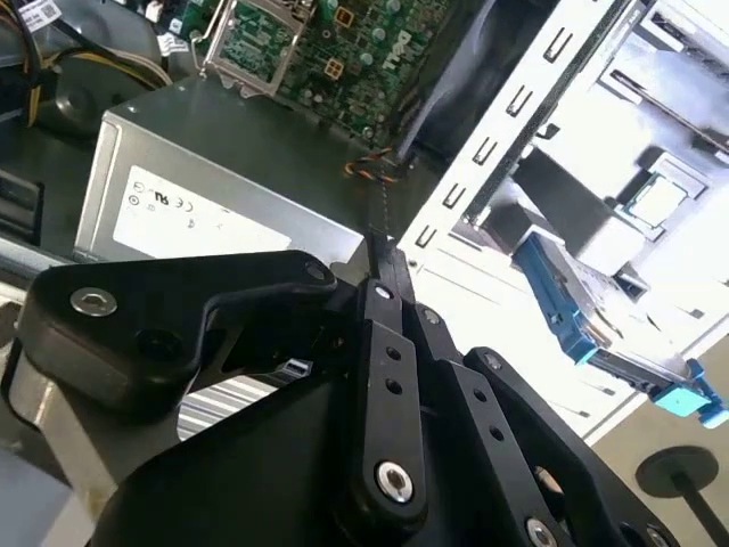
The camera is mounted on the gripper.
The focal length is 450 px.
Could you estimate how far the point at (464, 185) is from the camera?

~0.189 m

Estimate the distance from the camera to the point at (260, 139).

~0.252 m

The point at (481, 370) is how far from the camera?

~0.110 m

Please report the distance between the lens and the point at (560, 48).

~0.162 m

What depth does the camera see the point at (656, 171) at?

~0.344 m

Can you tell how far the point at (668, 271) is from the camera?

~0.412 m

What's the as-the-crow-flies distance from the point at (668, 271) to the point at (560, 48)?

~0.336 m

